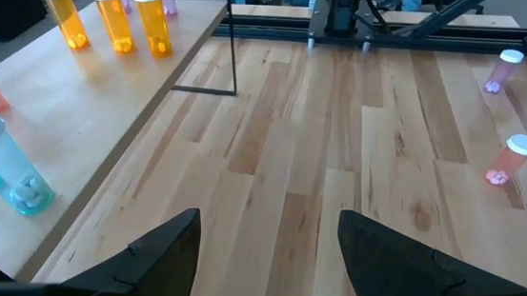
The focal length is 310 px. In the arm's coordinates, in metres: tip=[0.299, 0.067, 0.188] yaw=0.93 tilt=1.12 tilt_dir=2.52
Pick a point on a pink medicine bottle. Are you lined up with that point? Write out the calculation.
Pink medicine bottle: at (522, 148)
Where the gripper would land, going straight down: below the picture
Error right in the picture ≈ 0.276 m
Error up in the picture ≈ 0.181 m
Picture right, in the arm's axes = (cos(yaw), sin(yaw)) = (cos(0.93), sin(0.93)) = (0.598, 0.802)
Picture up, in the arm's axes = (-sin(yaw), cos(yaw)) = (-0.802, 0.598)
Move = error right × picture right + error up × picture up = 0.276 × (0.598, 0.802) + 0.181 × (-0.802, 0.598) = (0.020, 0.330) m
Goal = tip + move = (0.299, 0.067) + (0.020, 0.330) = (0.319, 0.397) m
Distance to move = √(0.020² + 0.330²) = 0.331 m
Lined up (within 0.02 m)? 0.331 ≥ 0.02, so no
